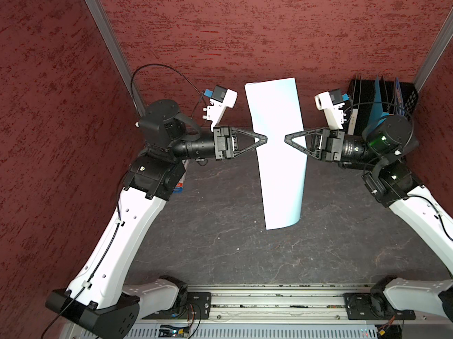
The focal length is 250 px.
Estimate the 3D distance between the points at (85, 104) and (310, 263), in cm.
89.4
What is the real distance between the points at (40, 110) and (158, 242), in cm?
52.8
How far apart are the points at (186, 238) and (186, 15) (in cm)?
77.3
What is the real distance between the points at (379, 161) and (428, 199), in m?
0.11
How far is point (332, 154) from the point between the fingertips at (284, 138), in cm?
9.9
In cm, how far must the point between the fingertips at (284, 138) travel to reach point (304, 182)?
10.4
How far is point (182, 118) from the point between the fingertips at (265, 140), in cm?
17.2
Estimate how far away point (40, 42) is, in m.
0.64
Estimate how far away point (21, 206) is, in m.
0.59
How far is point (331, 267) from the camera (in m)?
0.83
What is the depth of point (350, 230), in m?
0.91
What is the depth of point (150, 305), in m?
0.54
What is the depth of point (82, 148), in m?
0.79
